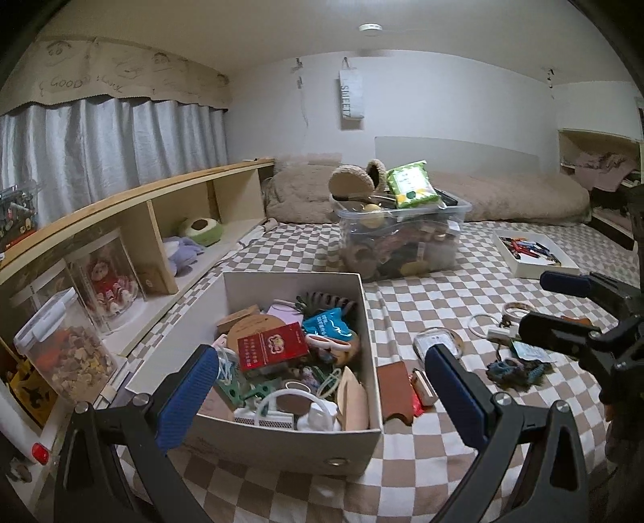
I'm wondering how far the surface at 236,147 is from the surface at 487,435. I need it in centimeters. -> Around 161.1 cm.
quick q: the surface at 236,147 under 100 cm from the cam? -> Nope.
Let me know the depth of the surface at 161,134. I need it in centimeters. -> Around 75.4 cm.
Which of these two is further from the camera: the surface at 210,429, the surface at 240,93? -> The surface at 240,93.
